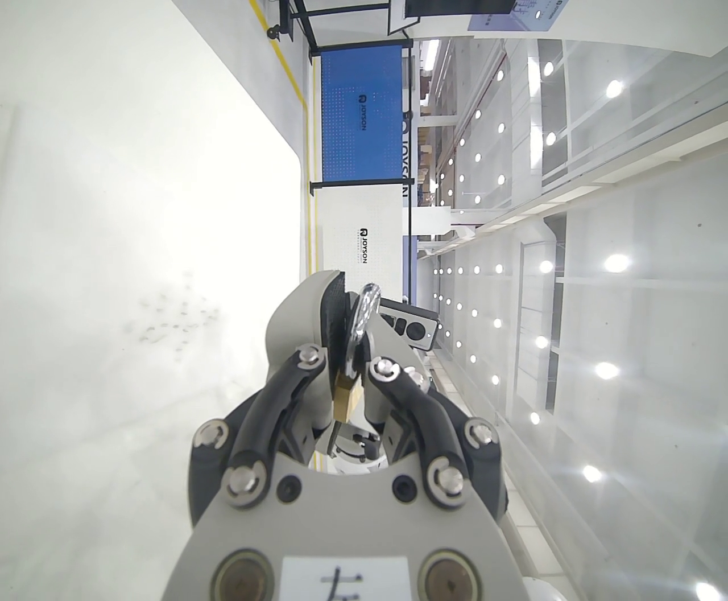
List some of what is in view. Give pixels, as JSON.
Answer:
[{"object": "shackle", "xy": [362, 319]}]

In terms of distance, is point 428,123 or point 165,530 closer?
point 165,530

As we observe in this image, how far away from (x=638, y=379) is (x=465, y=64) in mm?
7733

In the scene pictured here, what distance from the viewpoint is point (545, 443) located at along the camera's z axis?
17.111ft

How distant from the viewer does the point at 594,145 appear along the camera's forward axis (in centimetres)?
401.8

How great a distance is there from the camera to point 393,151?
9.766 ft

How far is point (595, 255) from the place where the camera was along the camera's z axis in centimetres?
437.3

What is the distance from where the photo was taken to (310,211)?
312.4 centimetres

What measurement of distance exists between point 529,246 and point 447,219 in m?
1.920

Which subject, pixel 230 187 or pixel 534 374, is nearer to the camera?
pixel 230 187

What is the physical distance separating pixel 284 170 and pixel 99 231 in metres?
0.405

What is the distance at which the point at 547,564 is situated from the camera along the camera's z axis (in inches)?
181.82

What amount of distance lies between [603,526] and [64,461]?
675.0cm

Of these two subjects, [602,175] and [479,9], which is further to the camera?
[602,175]

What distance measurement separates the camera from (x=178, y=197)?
0.846ft

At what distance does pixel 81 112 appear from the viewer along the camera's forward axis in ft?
0.531

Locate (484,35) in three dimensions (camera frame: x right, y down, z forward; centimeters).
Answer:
(136.6, -277.0, 262.5)

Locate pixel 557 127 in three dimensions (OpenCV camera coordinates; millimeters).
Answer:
(3718, -3164, 4705)
